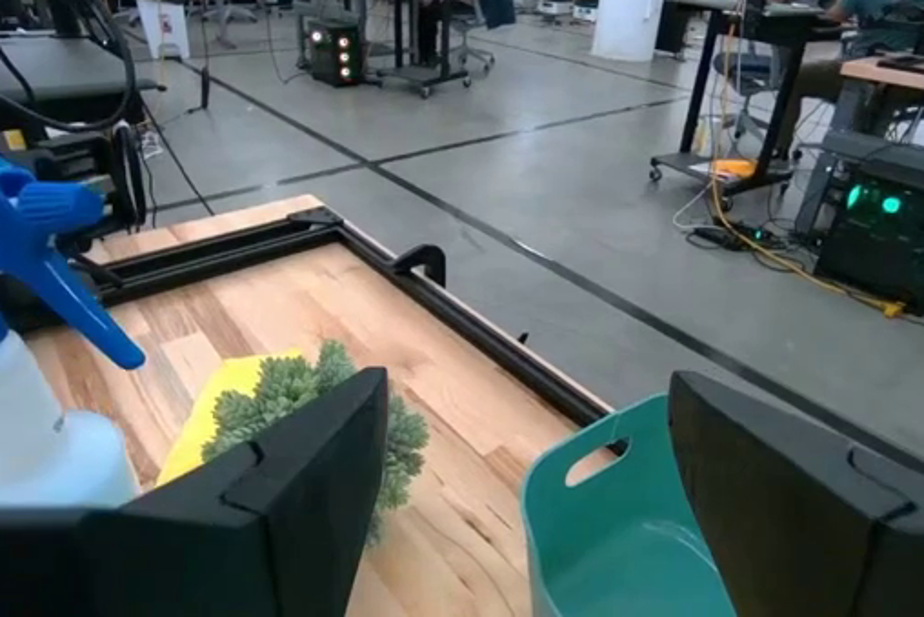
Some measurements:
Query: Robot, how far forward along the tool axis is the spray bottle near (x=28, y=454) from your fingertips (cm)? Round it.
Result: 13 centimeters
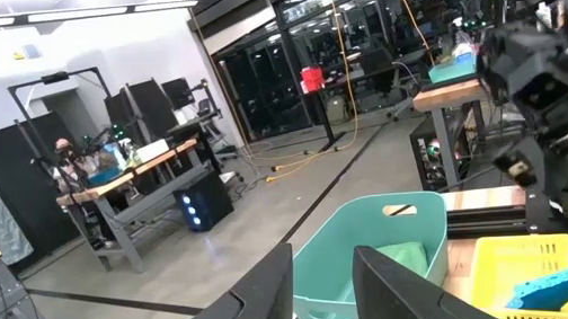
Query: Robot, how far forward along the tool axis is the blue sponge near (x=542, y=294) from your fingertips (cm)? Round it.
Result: 26 centimeters
